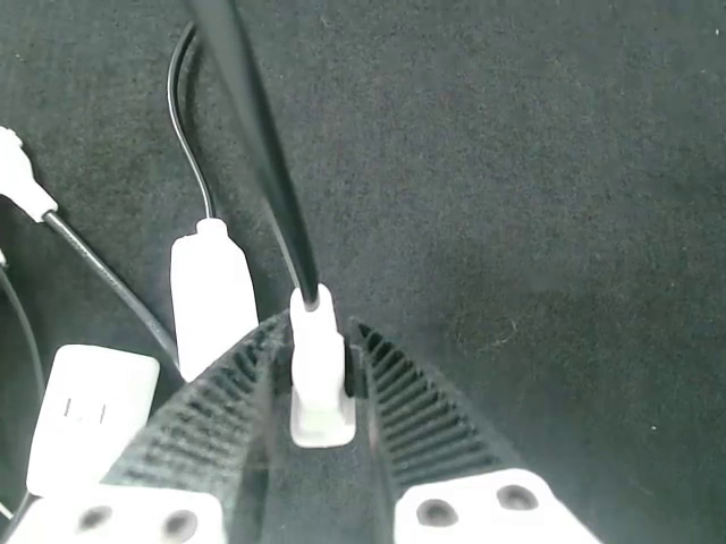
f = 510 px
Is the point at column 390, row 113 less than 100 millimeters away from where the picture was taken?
No
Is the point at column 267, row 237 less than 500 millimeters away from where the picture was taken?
Yes
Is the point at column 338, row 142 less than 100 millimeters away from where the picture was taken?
No
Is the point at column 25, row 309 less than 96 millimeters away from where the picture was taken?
No
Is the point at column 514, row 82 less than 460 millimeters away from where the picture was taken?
Yes
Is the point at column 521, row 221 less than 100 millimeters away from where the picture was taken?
No
